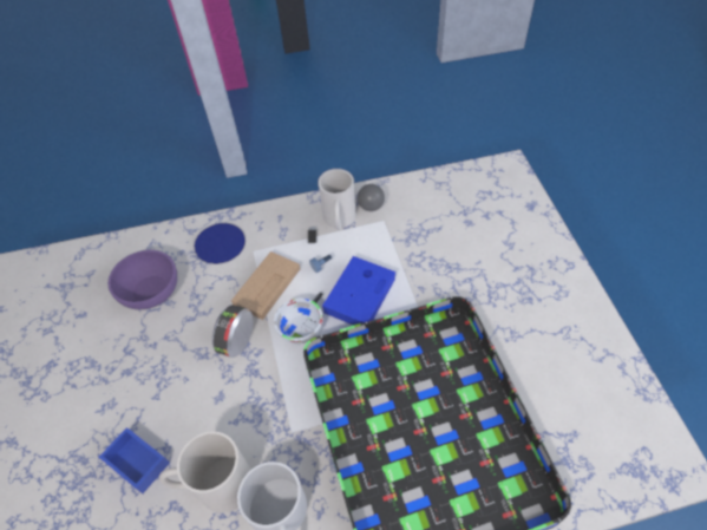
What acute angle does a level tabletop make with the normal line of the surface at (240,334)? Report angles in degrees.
0°

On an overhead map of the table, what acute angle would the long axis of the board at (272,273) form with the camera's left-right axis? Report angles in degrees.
61°

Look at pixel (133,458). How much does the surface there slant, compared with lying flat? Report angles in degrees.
0°

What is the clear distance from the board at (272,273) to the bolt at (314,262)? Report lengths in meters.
0.018 m

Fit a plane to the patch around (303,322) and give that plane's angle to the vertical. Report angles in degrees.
88°

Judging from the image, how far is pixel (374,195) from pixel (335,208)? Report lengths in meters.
0.102 m

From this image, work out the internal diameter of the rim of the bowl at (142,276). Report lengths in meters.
0.109 m

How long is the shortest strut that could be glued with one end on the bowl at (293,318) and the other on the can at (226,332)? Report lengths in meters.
0.038 m

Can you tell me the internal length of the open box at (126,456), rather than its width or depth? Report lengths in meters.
0.072 m

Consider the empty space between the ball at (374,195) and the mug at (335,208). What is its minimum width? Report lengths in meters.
0.008 m

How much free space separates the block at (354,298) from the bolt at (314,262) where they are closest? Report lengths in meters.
0.037 m

